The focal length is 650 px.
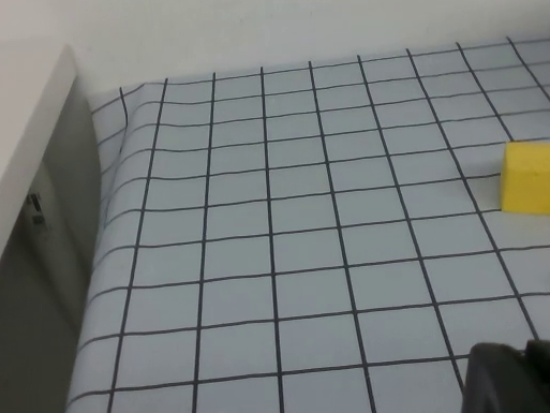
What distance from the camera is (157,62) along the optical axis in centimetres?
69.9

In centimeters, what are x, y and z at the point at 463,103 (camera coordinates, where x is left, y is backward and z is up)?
(-17.3, -60.5, 9.4)

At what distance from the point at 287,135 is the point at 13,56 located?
29.6 centimetres

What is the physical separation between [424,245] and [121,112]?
0.375 m

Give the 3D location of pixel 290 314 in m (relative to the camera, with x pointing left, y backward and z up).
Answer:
(-0.010, -0.419, -0.070)

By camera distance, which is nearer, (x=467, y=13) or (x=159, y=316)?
(x=159, y=316)

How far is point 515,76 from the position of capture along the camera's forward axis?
636 millimetres

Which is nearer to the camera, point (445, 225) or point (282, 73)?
point (445, 225)

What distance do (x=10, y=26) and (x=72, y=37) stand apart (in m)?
0.061

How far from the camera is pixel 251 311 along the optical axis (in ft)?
1.396

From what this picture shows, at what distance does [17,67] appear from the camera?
0.643 meters

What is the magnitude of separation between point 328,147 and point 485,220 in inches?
6.15

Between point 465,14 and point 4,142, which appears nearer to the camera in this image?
point 4,142

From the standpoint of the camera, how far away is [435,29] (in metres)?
0.690

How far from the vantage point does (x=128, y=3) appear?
65.9 cm

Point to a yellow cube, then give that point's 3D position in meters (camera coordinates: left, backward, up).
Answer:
(532, 176), at (-0.176, -0.453, 0.020)

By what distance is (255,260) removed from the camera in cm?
46.4

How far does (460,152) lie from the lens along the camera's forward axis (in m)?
0.544
